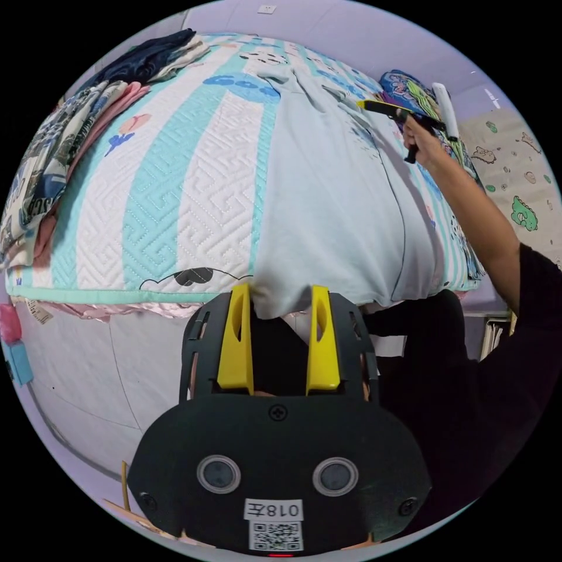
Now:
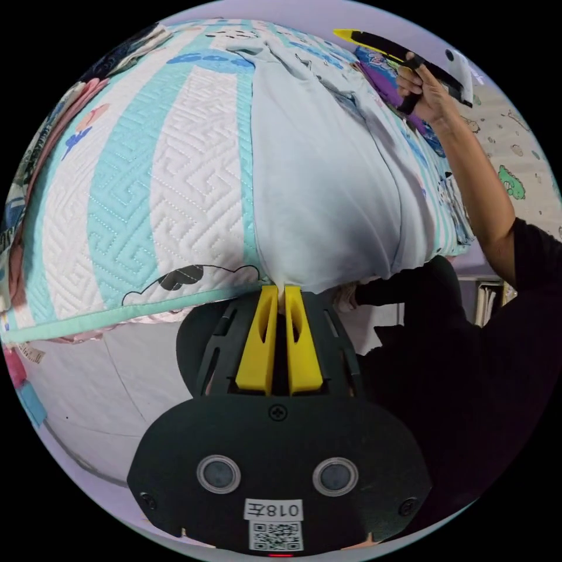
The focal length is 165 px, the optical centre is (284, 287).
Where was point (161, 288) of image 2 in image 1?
[175, 282]
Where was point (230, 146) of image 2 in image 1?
[248, 173]
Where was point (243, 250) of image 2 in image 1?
[248, 261]
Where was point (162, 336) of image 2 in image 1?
[165, 333]
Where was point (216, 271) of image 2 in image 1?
[224, 276]
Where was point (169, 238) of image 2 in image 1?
[190, 242]
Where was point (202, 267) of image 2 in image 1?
[212, 270]
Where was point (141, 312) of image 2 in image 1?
[154, 299]
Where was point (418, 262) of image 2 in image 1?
[421, 294]
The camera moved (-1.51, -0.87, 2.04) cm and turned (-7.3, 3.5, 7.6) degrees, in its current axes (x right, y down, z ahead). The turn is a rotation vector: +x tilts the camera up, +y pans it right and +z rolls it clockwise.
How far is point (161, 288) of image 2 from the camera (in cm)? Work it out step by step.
Same point in image 1: (175, 282)
Lens distortion: too large to triangulate
Depth by eye ~ 10.6 cm
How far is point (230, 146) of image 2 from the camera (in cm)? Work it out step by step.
Same point in image 1: (248, 173)
Lens distortion: too large to triangulate
Depth by eye ~ 9.9 cm
